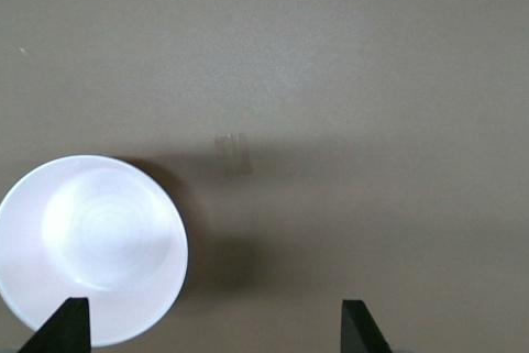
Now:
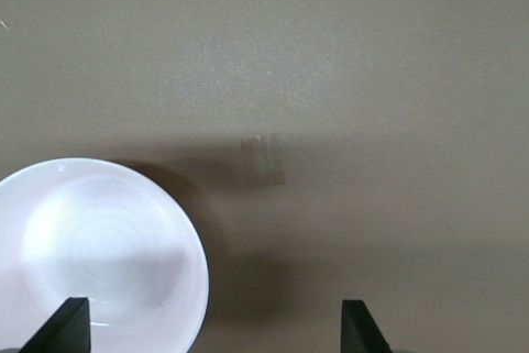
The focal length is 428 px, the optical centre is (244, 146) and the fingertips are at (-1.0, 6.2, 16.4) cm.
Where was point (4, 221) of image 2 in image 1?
[29, 208]
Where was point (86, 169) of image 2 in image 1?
[91, 165]
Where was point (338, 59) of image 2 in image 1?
[292, 71]
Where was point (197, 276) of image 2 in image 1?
[180, 250]
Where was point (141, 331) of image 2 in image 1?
[137, 293]
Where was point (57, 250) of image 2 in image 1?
[70, 230]
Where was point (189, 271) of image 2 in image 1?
[175, 246]
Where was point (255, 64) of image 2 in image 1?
[225, 77]
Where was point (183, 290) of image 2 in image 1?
[169, 262]
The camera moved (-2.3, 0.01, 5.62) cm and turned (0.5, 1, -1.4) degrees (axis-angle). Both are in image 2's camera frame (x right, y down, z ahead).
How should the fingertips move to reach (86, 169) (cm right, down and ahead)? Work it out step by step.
Same point in image 1: (91, 165)
Lens distortion: small
With the camera's turn undone = (91, 165) rotated by (-0.5, -1, 1.4) degrees = (82, 165)
Shift in x = 82 − 86 = -4 px, too small to triangulate
Estimated depth ≈ 21.5 cm
Right of the camera = (x − centre x) × depth / focal length = (86 − 244) × 21.5 / 428 = -7.9 cm
Down from the camera = (y − centre y) × depth / focal length = (169 − 146) × 21.5 / 428 = 1.2 cm
From the fingertips = (right, down, depth) − fingertips = (-7.9, 1.2, 21.5) − (-1.0, 6.2, 16.4) = (-6.9, -5.0, 5.1) cm
Between the fingers? no
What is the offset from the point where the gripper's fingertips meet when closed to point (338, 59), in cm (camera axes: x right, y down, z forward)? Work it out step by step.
Same point in image 1: (292, 71)
Lens distortion: small
With the camera's turn undone = (292, 71) rotated by (-0.5, -1, 1.4) degrees = (286, 76)
Shift in x = 286 − 338 = -52 px
Pixels from centre = 286 − 244 = 42 px
Depth = (focal length × move right − pixels from centre × move ahead) / shift = (428 × (-2.3) − 42 × 5.62) / (-52) = (-984.4 − 236.04) / (-52) = -1220.44 / (-52) = 23.5 cm
Right of the camera = (x − centre x) × depth / focal length = (338 − 244) × 23.5 / 428 = 5.2 cm
Down from the camera = (y − centre y) × depth / focal length = (59 − 146) × 23.5 / 428 = -4.8 cm
From the fingertips = (right, down, depth) − fingertips = (5.2, -4.8, 23.5) − (-1.0, 6.2, 16.4) = (6.2, -11.0, 7.1) cm
Between the fingers? no
